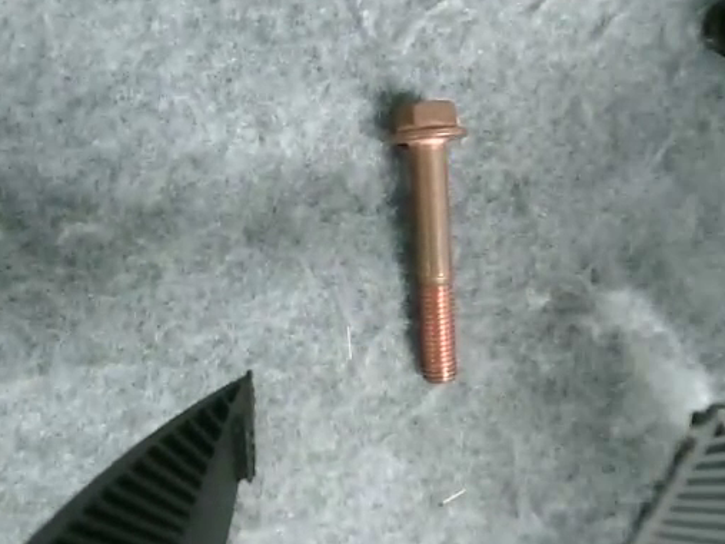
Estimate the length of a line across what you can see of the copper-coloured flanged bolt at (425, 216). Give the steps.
True size ≈ 6.7 cm
Edges: (421, 349), (430, 100)
Size in the image = √((430 - 421)² + (349 - 100)²) = 249 px
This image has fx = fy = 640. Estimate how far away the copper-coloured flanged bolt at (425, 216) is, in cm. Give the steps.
Distance = focal length × true size / size in the image = 640 × 6.7 / 249 = 17.2 cm
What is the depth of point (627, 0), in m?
0.184
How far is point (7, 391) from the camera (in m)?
0.166
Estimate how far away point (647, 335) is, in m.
0.191
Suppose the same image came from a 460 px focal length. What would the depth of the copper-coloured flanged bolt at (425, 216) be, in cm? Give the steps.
Distance = focal length × true size / size in the image = 460 × 6.7 / 249 = 12.4 cm
